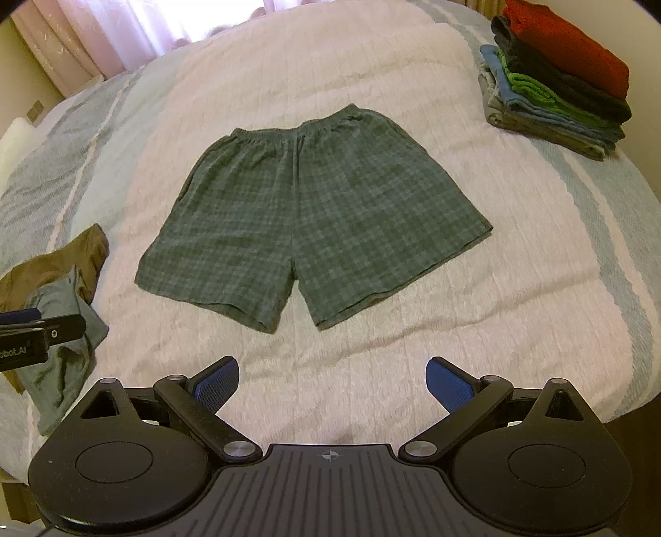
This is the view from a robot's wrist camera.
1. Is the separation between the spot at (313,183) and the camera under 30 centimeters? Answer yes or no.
No.
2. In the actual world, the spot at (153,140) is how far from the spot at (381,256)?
My estimate is 62 centimeters.
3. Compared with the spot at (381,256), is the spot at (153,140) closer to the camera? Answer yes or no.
No.
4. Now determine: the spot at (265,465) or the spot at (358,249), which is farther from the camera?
The spot at (358,249) is more distant.
